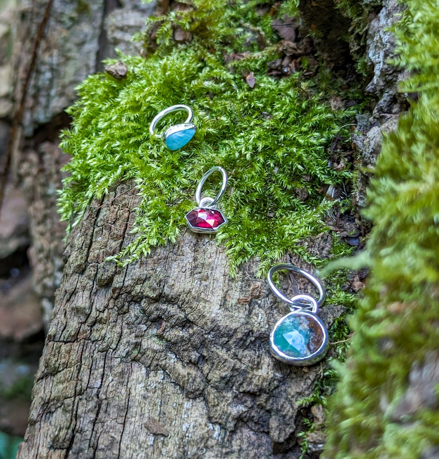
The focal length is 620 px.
The gemstone charm at pixel 207,207 and the silver jump ring at pixel 295,298 sit about 3.5 cm from each other.
Along the camera's viewing axis, the silver jump ring at pixel 295,298 is 15.4 cm out.
The distance between the lens and point 196,116 is 18.4 cm.
In this image, the depth of the hexagonal red gemstone at pixel 204,218 is roughly 16.5 cm.
The z-distance from the camera to the silver bezel setting at pixel 300,359 is 14.4 cm.
A string stretched from the silver bezel setting at pixel 300,359 to point 196,116 would measure 8.0 cm.
Relative to the camera, the round teal gemstone at pixel 298,335 sits at a depth of 14.6 cm.
Of point 243,41 and the gemstone charm at pixel 207,207, the lower depth value goes to the gemstone charm at pixel 207,207.
